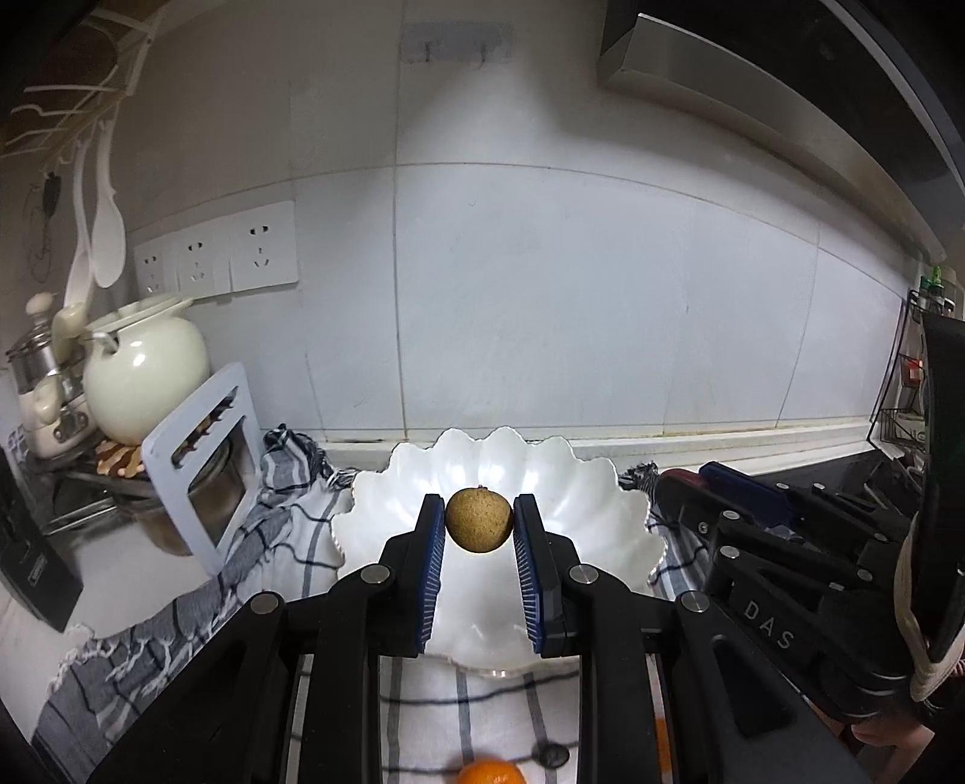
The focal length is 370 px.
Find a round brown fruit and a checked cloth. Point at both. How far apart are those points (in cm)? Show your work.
Round brown fruit: at (479, 520), depth ≈ 11.2 cm
Checked cloth: at (265, 532), depth ≈ 32.2 cm
Gap in the image plane ≈ 23.8 cm
Depth gap = 32.2 − 11.2 = 21.0 cm
Total distance = √(gap in the image plane² + depth gap²) = √(23.8² + 21.0²) = 31.7 cm
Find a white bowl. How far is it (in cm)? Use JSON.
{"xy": [579, 482], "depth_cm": 38.8}
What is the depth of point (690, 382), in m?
0.43
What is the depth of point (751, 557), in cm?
8.5
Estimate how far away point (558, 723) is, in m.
0.19
